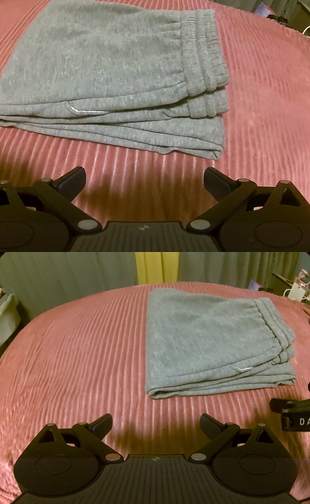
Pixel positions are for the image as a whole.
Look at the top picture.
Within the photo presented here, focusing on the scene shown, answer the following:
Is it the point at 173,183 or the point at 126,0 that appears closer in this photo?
the point at 173,183

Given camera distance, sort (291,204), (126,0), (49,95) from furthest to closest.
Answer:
1. (126,0)
2. (49,95)
3. (291,204)

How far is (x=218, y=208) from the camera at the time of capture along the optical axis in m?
0.068

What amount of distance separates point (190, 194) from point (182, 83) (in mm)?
113

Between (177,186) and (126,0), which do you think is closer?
(177,186)

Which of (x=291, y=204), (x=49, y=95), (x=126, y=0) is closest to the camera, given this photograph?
(x=291, y=204)

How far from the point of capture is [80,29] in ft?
0.741

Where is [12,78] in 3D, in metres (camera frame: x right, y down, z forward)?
(-0.169, -0.056, 0.174)

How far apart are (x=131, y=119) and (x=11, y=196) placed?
0.136 m

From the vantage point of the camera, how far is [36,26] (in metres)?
0.203

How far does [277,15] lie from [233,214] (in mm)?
1308

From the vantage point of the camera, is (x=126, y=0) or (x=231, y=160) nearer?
(x=231, y=160)

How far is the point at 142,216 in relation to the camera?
17.1 centimetres

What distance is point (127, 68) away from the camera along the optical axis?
0.205m

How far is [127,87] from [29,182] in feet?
0.483

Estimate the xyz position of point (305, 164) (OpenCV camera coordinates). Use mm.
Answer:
(241, 62, 227)

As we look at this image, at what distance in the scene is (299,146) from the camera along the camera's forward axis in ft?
0.795

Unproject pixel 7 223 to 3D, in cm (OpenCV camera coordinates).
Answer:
(-5.0, 3.4, 4.4)

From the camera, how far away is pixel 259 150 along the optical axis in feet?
0.747

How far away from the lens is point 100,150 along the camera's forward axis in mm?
197

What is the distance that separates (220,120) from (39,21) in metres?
0.281

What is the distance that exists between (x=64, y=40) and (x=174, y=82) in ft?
0.525

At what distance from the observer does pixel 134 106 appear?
17.9cm
